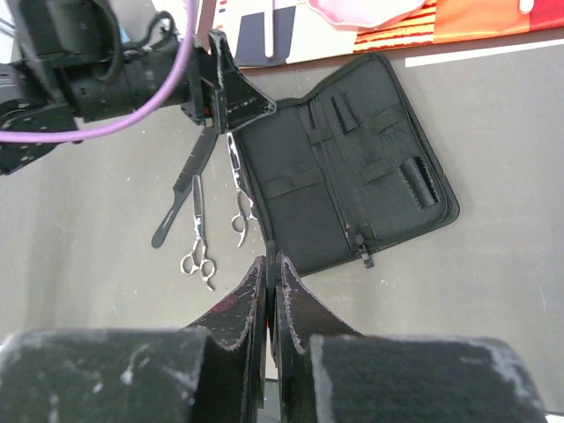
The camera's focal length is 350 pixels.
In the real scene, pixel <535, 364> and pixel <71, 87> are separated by 48 cm, point to point.
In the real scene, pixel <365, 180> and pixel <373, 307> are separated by 14 cm, point to point.
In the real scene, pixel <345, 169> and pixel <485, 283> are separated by 19 cm, point to point.
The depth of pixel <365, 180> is 40 cm.
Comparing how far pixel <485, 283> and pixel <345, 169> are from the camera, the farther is pixel <345, 169>.
